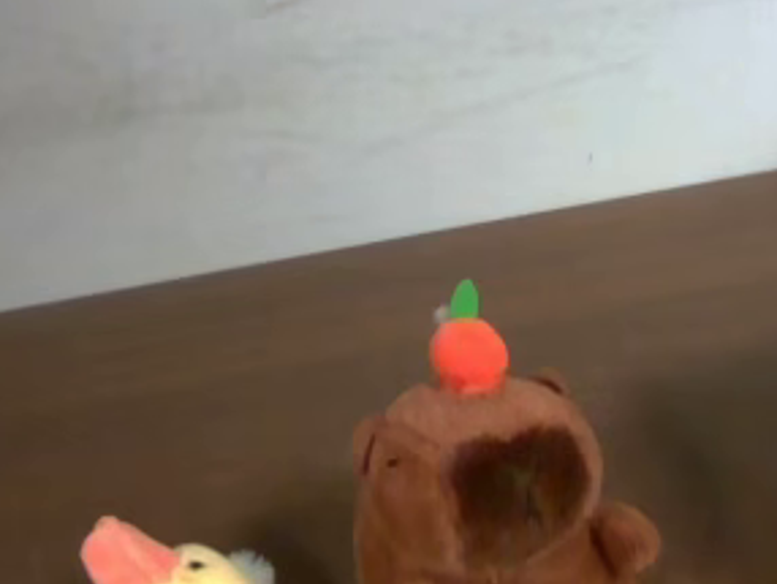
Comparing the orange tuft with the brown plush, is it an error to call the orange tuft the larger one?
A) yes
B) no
A
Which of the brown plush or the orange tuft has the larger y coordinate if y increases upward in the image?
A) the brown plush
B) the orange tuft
B
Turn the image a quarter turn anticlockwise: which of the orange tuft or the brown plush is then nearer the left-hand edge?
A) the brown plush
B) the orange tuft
B
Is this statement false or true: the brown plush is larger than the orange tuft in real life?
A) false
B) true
B
